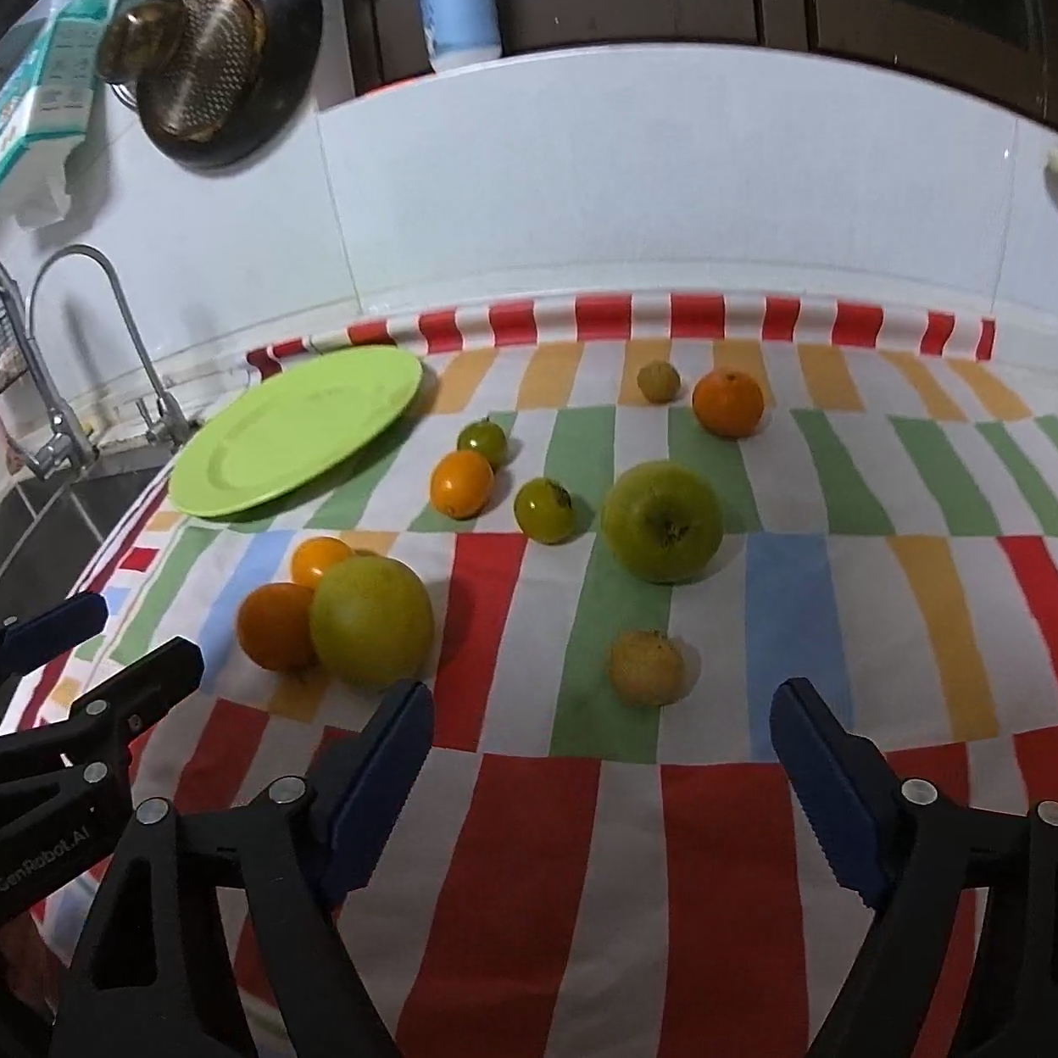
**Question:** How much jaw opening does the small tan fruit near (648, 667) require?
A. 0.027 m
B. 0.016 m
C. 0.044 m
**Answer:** A

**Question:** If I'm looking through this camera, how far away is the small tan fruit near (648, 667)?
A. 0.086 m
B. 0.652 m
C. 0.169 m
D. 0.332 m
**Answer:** C

